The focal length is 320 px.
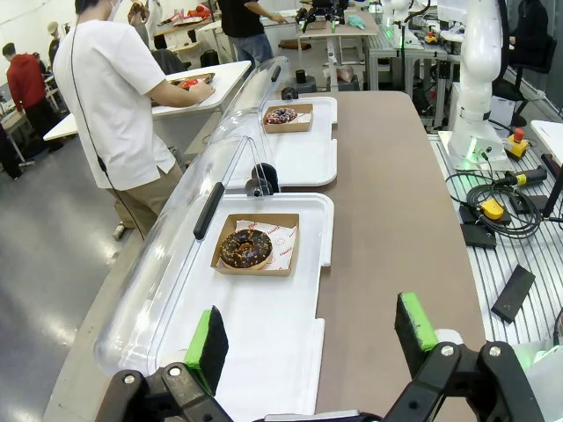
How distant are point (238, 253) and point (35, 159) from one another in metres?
4.511

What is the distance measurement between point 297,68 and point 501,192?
131.10 inches

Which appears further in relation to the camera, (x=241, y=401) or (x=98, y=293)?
(x=98, y=293)

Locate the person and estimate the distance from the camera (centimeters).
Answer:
(115, 98), 82.0 centimeters

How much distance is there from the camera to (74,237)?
2.122 meters

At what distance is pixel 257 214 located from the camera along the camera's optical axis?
0.612 meters

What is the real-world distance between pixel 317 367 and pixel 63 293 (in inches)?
79.60

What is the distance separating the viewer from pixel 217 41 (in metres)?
3.385

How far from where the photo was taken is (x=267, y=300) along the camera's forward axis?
50.2 centimetres

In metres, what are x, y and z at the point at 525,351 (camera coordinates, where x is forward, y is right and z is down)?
(0.453, 0.482, 0.268)

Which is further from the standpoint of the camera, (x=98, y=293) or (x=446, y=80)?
(x=446, y=80)

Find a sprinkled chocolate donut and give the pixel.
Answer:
(281, 115)

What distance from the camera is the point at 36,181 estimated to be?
294.9 cm

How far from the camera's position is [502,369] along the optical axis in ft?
0.237

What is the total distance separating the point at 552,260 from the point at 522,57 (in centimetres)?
232.5

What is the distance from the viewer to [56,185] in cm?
277.4

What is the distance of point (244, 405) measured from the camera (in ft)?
1.245

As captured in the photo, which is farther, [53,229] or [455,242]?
[53,229]

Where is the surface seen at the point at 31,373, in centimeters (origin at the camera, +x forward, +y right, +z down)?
(128.8, -148.0, 93.3)
